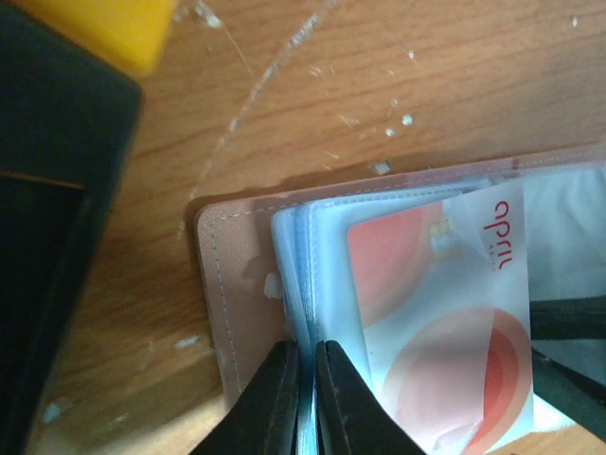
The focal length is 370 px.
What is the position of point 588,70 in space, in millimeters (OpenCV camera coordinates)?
(101, -55, 129)

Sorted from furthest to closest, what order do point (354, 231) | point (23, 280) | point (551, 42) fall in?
point (551, 42) > point (354, 231) > point (23, 280)

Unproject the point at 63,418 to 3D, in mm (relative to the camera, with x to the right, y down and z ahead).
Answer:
(-53, 43, 82)

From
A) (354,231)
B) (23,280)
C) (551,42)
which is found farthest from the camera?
(551,42)

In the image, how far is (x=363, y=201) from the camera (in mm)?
95

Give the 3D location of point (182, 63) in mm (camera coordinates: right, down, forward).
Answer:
(-25, -35, 78)

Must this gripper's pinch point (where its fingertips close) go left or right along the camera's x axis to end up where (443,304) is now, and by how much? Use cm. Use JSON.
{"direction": "right", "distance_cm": 3.9}

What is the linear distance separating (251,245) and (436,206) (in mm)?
51

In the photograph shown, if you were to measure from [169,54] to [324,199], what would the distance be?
4.7cm

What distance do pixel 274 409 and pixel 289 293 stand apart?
0.032 m

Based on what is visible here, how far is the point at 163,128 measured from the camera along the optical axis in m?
0.079

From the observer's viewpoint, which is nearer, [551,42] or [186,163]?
[186,163]

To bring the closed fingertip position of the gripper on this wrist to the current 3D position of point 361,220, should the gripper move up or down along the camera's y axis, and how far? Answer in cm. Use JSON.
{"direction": "up", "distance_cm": 3.7}

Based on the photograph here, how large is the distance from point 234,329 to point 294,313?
16mm

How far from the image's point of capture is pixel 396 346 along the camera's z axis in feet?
0.330

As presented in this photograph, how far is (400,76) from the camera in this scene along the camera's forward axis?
0.328 ft

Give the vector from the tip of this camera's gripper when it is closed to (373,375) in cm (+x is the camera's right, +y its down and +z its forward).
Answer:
(1.9, 0.5, 0.6)

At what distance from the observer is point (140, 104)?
0.077 meters

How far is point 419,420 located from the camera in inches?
4.13

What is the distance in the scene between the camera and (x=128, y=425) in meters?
0.088

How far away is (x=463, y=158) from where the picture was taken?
0.373ft

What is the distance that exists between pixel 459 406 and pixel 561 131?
0.328 feet

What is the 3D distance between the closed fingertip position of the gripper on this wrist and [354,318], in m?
0.017

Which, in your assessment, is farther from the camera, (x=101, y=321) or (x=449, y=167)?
(x=449, y=167)

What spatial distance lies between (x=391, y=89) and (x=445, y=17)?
26mm

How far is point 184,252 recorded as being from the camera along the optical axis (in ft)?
0.283

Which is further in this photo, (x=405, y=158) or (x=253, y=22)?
(x=405, y=158)
